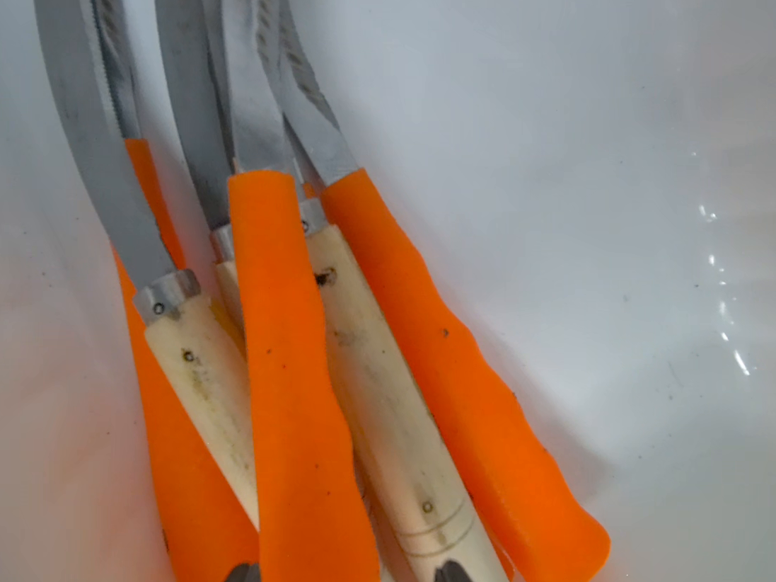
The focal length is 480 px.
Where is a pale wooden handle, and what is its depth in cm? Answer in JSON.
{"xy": [400, 447], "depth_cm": 12.2}
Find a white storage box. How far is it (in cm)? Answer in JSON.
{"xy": [687, 120], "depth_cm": 16.1}
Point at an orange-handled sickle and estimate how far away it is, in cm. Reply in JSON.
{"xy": [555, 541], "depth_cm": 15.5}
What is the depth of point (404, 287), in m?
0.14
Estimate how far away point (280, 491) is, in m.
0.10
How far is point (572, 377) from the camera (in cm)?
17.4
